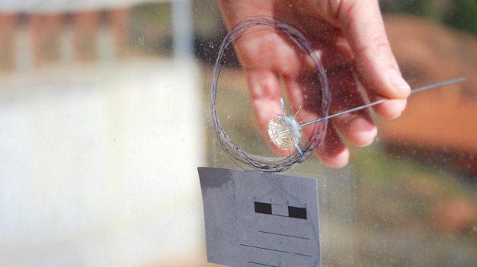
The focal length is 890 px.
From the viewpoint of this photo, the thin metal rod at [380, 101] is 0.599 metres away.
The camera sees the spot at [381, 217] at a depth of 0.611 metres.
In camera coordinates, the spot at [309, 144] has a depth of 0.654 metres.
